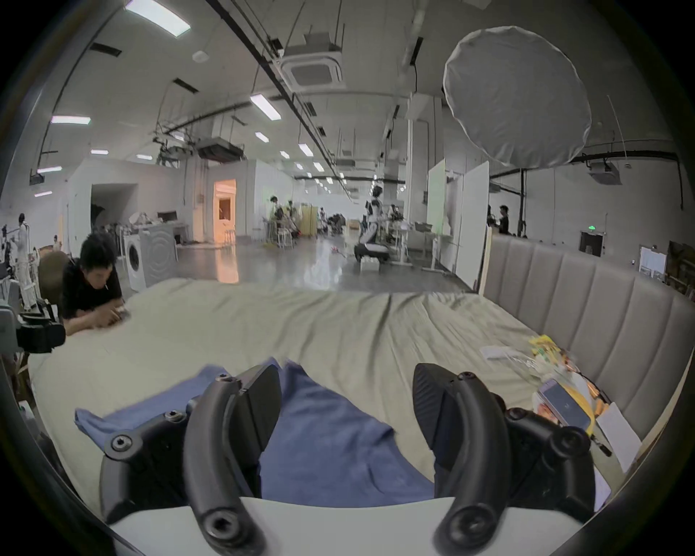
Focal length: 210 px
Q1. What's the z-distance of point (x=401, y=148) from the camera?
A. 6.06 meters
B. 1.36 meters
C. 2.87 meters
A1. A.

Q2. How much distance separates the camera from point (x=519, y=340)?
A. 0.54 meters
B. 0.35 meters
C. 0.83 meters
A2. A.

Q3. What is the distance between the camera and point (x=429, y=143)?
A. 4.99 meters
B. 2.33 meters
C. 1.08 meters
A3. A.

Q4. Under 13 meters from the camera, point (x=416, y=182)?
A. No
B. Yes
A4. B.

